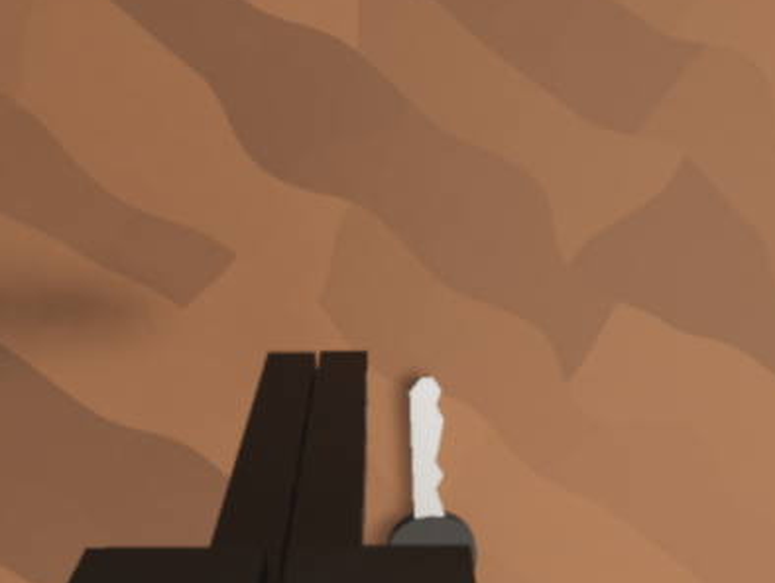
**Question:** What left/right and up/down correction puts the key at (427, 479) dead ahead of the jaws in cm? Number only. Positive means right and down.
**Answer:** (2.0, 4.0)

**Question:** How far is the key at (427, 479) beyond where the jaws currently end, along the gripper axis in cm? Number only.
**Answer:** 2.3

